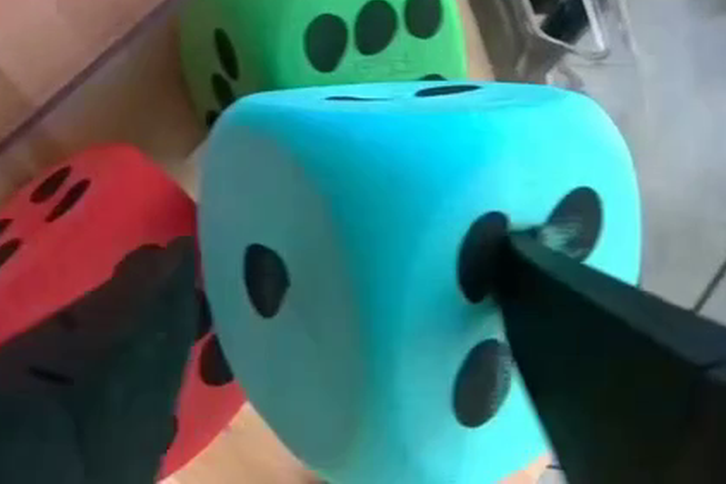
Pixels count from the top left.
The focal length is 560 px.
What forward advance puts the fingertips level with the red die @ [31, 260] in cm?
around 3.3 cm
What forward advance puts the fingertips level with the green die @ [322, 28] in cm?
around 7.3 cm
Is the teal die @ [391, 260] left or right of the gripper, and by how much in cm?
right 0.5 cm
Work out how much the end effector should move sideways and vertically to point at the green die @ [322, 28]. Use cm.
left 0.5 cm; up 3.6 cm
